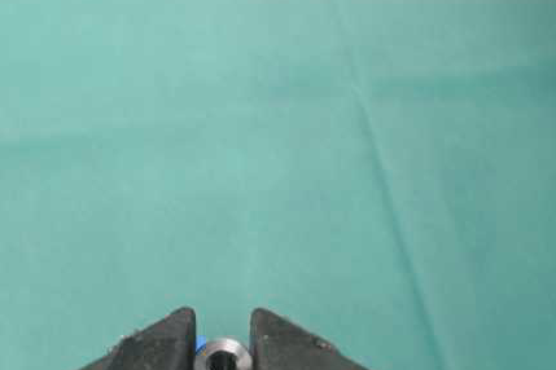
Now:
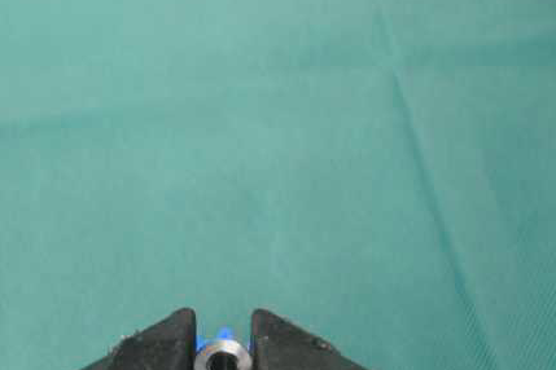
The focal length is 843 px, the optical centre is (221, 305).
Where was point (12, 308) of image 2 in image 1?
[5, 317]
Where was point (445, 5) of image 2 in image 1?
[410, 40]
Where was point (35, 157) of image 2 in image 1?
[27, 175]
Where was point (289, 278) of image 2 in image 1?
[262, 294]
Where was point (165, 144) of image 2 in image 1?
[149, 165]
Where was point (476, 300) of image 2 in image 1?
[432, 317]
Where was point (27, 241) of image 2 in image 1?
[19, 254]
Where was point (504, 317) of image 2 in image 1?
[458, 332]
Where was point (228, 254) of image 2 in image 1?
[206, 270]
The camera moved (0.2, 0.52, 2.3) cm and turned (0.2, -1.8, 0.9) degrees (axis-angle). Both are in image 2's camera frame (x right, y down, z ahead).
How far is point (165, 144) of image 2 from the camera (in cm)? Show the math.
Match in image 1: (149, 165)
Lens distortion: small
Without the rotation = (149, 165) rotated by (-0.2, 1.8, -0.9) degrees = (173, 169)
Shift in y = 169 - 144 = 25 px
Pixels from centre = 169 - 305 = -136 px
Depth = (focal length * move down - pixels from centre * move ahead) / shift = (843 * 0.52 - (-136) * 2.3) / 25 = (438.36 - (-312.8)) / 25 = 751.16 / 25 = 30.0 cm
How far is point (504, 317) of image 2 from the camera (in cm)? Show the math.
Match in image 1: (458, 332)
Lens distortion: small
Without the rotation = (458, 332) rotated by (-0.2, 1.8, -0.9) degrees = (487, 331)
Shift in x = 487 - 504 = -17 px
Pixels from centre = 487 - 221 = 266 px
Depth = (focal length * move right - pixels from centre * move ahead) / shift = (843 * 0.2 - 266 * 2.3) / (-17) = (168.6 - 611.8) / (-17) = -443.2 / (-17) = 26.1 cm
